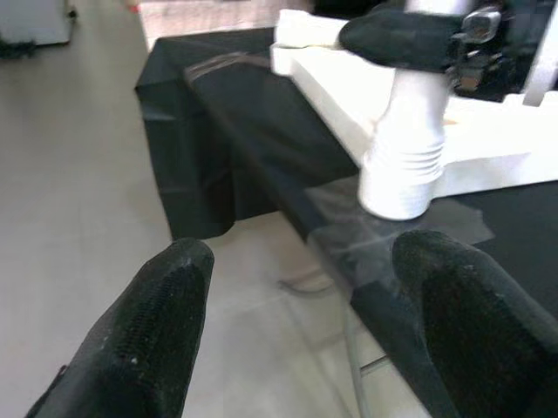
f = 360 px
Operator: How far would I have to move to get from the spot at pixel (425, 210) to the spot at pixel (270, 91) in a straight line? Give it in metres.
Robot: 0.297
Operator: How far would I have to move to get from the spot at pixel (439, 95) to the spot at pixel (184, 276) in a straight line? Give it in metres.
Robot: 0.197
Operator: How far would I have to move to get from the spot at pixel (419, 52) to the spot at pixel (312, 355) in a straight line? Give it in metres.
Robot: 0.810
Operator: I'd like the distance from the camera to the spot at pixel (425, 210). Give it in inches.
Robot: 10.7
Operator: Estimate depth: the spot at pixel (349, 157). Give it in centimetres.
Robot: 34.6
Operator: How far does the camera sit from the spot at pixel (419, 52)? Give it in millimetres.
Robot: 197
